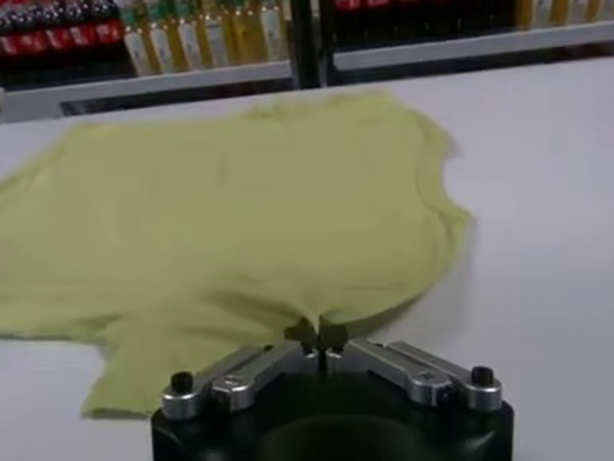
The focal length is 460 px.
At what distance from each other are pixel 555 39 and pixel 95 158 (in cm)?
101.0

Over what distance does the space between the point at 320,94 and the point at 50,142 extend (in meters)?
0.390

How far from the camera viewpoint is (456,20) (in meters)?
1.067

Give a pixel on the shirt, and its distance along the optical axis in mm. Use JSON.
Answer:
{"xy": [218, 209], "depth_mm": 424}

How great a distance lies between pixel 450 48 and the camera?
1.071 m

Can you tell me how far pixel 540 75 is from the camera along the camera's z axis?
23.97 inches

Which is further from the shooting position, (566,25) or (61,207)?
(566,25)

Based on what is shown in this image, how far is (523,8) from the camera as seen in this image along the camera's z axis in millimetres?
1042

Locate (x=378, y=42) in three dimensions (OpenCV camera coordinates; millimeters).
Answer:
(174, -456, 1108)

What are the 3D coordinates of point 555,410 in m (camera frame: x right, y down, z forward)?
(0.121, 0.087, 0.220)

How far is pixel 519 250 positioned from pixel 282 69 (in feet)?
3.067

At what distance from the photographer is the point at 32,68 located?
1.240 metres

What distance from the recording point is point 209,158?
1.705 ft

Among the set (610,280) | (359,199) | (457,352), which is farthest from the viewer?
(359,199)

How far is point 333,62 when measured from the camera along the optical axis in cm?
110.1

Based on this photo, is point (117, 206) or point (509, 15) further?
point (509, 15)

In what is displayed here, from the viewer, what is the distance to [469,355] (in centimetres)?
25.4

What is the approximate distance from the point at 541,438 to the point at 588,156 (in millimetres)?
304
